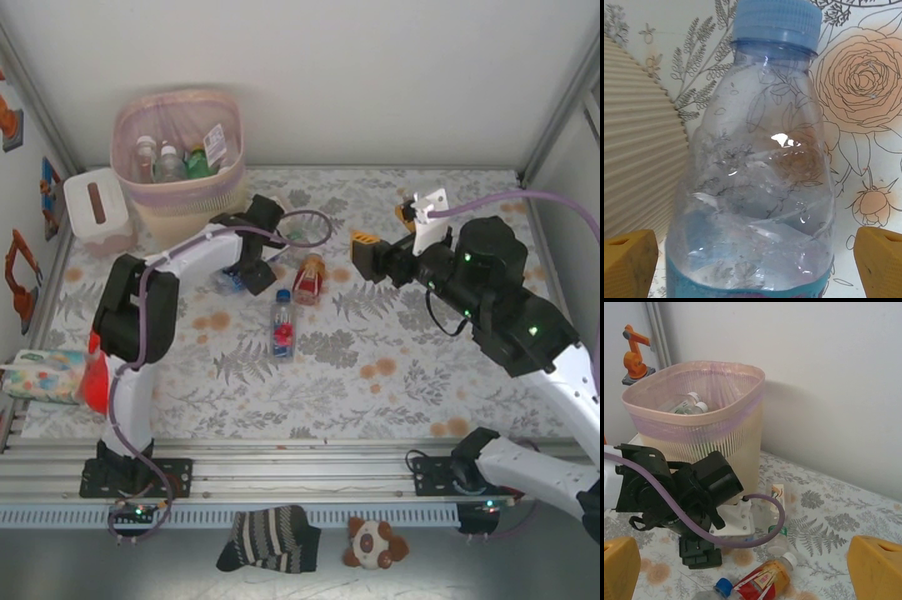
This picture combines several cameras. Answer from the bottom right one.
Operator: Are my finger tips less than 70 centimetres off from the beige bin located at <700, 441>?
Robot: yep
